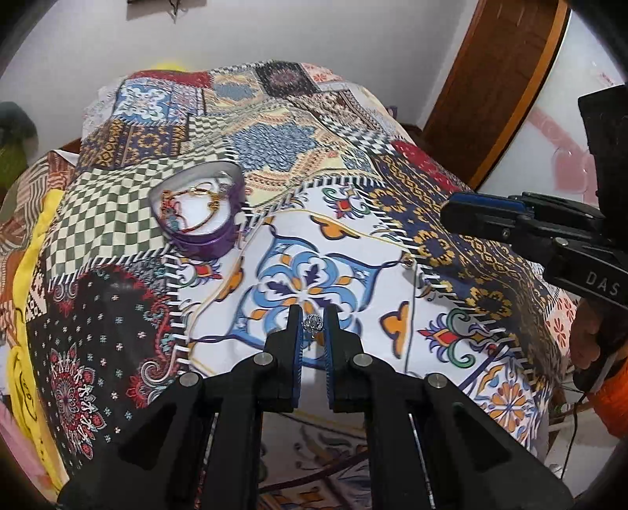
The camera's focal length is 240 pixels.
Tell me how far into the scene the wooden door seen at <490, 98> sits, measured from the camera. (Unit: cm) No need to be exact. 115 cm
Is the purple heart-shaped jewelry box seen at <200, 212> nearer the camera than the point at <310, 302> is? no
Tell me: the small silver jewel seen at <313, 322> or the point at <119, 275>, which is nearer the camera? the small silver jewel seen at <313, 322>
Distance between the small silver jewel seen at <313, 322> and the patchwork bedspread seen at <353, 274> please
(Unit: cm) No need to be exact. 5 cm
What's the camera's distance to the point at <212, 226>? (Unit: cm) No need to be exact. 18 cm
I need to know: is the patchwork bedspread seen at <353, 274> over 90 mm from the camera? yes
